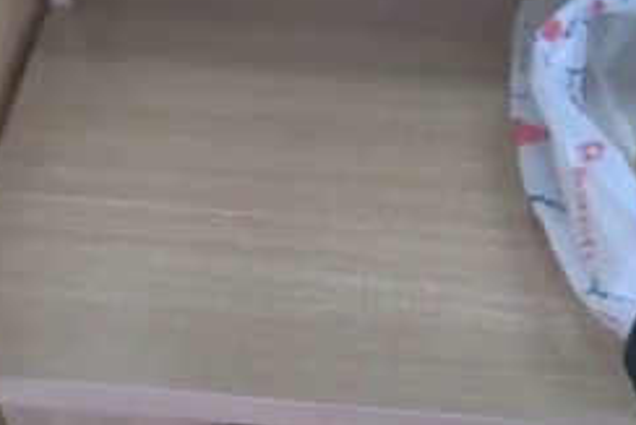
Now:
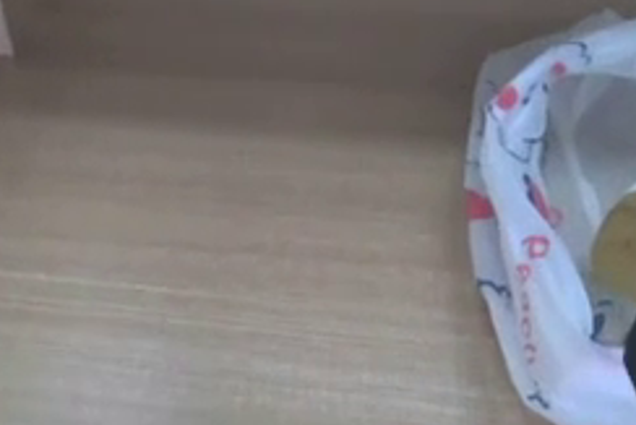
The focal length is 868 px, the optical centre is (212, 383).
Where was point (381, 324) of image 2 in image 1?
[439, 241]
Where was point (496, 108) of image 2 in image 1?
[541, 39]
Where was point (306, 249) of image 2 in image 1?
[363, 175]
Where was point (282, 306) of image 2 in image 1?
[345, 226]
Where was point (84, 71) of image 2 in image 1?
[139, 19]
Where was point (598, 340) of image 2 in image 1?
out of view
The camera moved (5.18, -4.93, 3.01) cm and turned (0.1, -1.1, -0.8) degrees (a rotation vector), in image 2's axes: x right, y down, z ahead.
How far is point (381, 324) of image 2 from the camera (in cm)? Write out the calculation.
Match in image 1: (439, 241)
Lens distortion: small
Corrected for the turn = (439, 241) rotated by (-0.1, 1.1, 0.8) degrees = (459, 245)
Parallax in y = 245 - 324 = -79 px
Pixels from centre = 245 - 383 = -138 px
Depth = (focal length * move down - pixels from centre * move ahead) / parallax = (868 * (-4.93) - (-138) * 3.01) / (-79) = (-4279.24 - (-415.38)) / (-79) = -3863.86 / (-79) = 48.9 cm
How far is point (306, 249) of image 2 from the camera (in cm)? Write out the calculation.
Match in image 1: (363, 175)
Lens distortion: small
Corrected for the turn = (363, 175) rotated by (-0.1, 1.1, 0.8) degrees = (383, 178)
Parallax in x = 383 - 306 = 77 px
Pixels from centre = 383 - 212 = 171 px
Depth = (focal length * move right - pixels from centre * move ahead) / parallax = (868 * 5.18 - 171 * 3.01) / 77 = (4496.24 - 514.71) / 77 = 3981.53 / 77 = 51.7 cm
